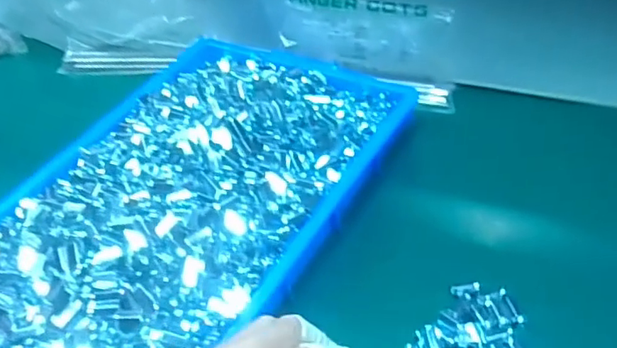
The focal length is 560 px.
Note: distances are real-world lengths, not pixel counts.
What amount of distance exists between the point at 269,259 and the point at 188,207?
7.6 centimetres

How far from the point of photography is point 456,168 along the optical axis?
0.616m

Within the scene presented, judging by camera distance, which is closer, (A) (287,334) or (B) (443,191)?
(A) (287,334)

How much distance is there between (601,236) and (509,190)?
10.0 centimetres

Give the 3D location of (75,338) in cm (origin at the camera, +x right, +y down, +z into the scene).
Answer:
(-16.2, 11.4, 39.8)

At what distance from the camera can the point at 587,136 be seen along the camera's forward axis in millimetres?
553

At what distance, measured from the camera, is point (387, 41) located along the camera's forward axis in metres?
0.602

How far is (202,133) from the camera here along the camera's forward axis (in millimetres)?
493

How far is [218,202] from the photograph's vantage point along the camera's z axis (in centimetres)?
45.2

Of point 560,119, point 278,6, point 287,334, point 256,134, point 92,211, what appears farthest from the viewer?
point 278,6

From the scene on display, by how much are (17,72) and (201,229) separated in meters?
0.541

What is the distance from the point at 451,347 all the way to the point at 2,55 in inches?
29.43

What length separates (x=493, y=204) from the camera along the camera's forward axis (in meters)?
0.605

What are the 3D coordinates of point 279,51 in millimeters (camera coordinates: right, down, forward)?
(-33, -141, 654)

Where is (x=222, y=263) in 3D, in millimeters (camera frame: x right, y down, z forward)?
(-66, 68, 432)

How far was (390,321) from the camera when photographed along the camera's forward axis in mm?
595

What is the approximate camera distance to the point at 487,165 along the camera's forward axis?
23.83 inches

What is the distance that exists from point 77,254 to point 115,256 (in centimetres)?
3.2

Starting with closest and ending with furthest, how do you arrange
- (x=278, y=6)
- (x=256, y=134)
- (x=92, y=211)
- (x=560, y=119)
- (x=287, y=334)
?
(x=287, y=334) < (x=92, y=211) < (x=256, y=134) < (x=560, y=119) < (x=278, y=6)

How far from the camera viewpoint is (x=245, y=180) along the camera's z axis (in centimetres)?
47.2

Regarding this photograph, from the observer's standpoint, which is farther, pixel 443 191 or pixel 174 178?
pixel 443 191

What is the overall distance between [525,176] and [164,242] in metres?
0.378

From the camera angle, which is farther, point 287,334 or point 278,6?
point 278,6
